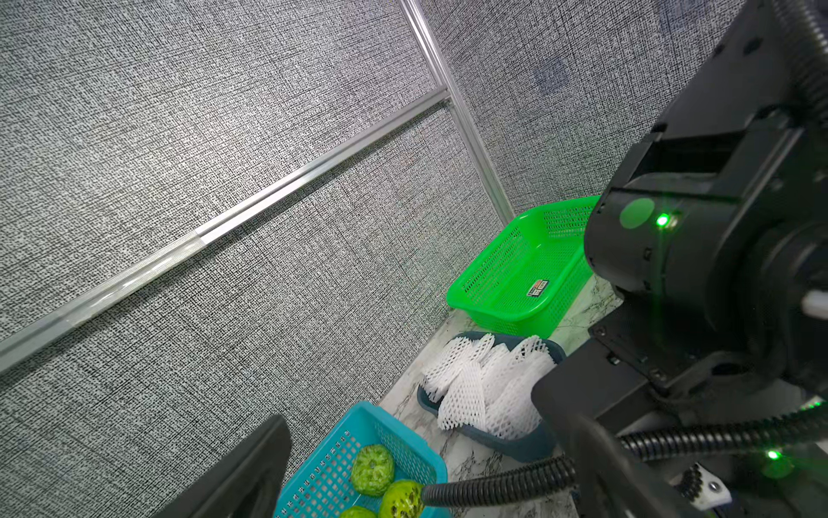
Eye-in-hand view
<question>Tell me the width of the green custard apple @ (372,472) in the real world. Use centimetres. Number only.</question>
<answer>6.3</answer>
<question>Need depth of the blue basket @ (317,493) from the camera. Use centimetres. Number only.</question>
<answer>45.2</answer>
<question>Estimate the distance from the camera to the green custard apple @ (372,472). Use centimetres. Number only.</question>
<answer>43.0</answer>
